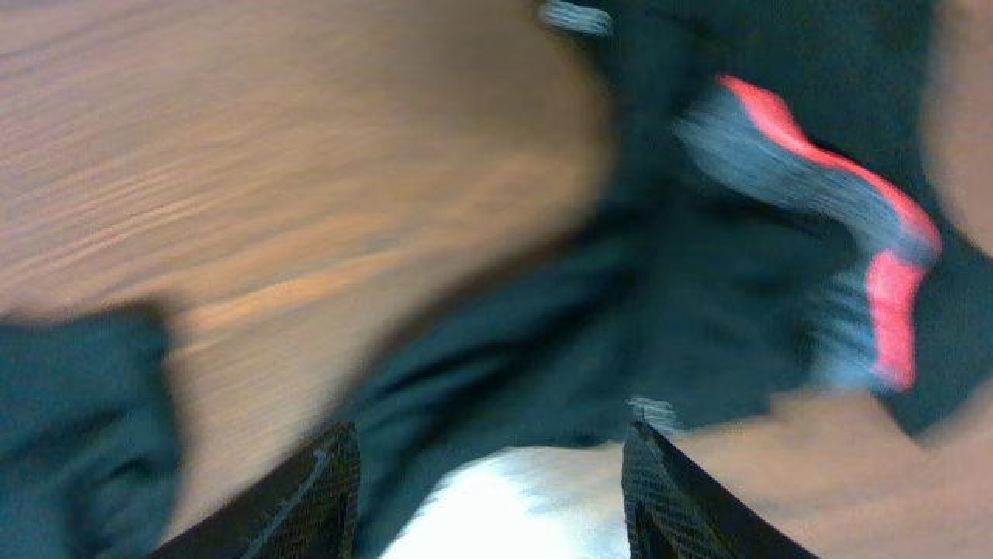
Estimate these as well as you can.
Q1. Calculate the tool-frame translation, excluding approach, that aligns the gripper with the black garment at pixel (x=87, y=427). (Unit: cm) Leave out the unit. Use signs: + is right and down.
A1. (-23.7, 13.0)

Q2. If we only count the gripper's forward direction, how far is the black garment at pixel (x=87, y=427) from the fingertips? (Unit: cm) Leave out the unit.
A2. 15.5

